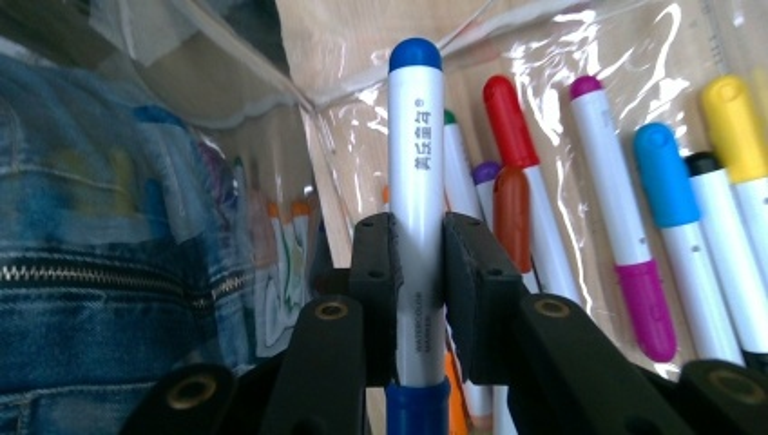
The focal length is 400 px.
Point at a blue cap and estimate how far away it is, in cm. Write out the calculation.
Pixel: (665, 180)
Edge pixels: (649, 123), (678, 226)
Size in the image = sqrt((678 - 649)^2 + (226 - 123)^2) = 107 px
True size: about 4.8 cm
Distance from the camera = focal length * true size / size in the image = 400 * 4.8 / 107 = 17.9 cm
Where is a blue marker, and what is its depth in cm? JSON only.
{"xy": [413, 203], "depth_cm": 9.4}
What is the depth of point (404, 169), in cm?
9.4
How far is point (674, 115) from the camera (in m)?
0.185
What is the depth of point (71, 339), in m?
0.178
